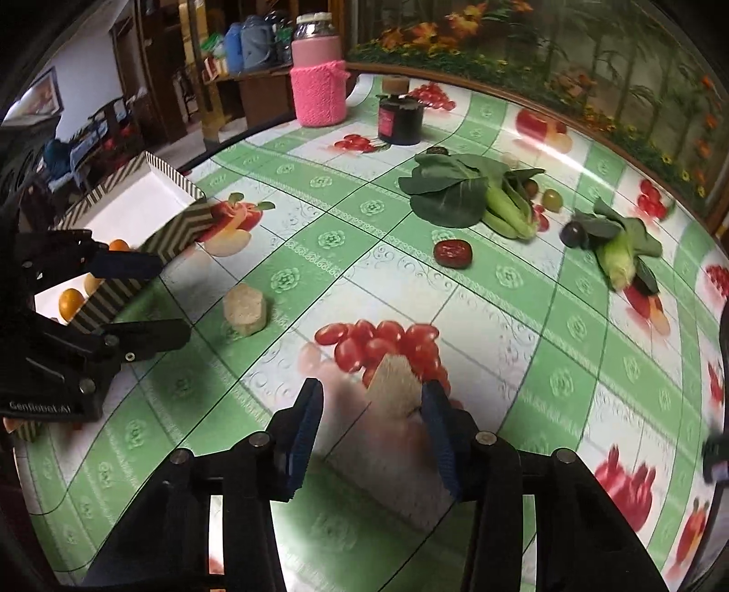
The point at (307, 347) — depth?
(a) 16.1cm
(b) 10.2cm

(a)

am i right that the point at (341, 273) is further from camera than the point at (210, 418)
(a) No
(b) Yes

(b)

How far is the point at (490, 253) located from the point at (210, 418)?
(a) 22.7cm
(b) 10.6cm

(a)

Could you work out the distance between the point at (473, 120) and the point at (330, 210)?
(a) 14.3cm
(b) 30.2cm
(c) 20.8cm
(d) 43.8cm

(b)

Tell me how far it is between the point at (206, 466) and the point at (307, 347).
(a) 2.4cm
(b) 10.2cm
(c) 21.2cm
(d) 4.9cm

(b)

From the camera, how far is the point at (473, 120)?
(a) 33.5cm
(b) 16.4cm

(a)

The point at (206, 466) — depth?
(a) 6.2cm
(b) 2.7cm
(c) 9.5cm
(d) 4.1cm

(a)

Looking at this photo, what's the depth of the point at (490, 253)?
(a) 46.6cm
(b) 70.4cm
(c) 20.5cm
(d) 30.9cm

(c)

